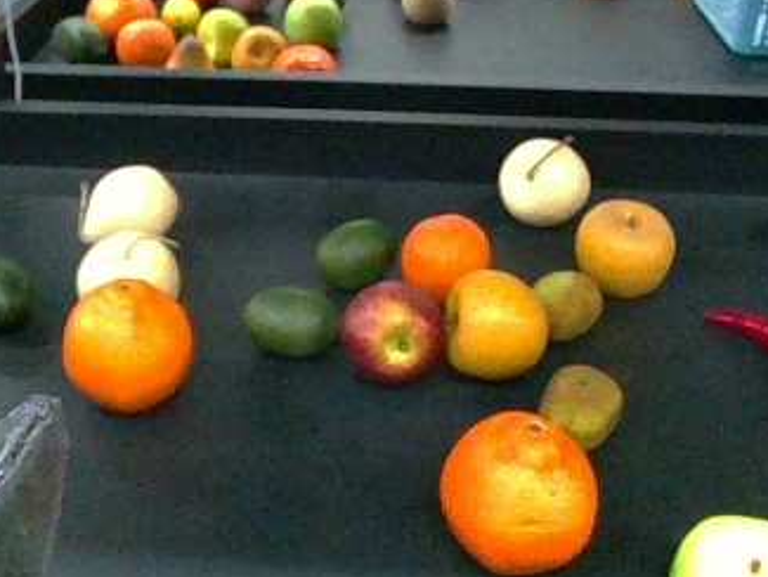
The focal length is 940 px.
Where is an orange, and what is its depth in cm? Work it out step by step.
Pixel: (518, 490)
Opposite edges: (461, 436), (580, 555)
Size in pixels = √((580 - 461)² + (555 - 436)²) = 168 px
Real size ≈ 10.0 cm
Distance from the camera = focal length × real size / size in pixels = 940 × 10.0 / 168 = 56.0 cm
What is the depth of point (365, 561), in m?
0.61
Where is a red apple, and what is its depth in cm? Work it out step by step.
Pixel: (393, 336)
Opposite edges: (393, 280), (393, 384)
Size in pixels = 384 - 280 = 104 px
Real size ≈ 8.1 cm
Distance from the camera = focal length × real size / size in pixels = 940 × 8.1 / 104 = 73.2 cm
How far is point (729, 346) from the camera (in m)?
0.79
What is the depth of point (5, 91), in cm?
109.7
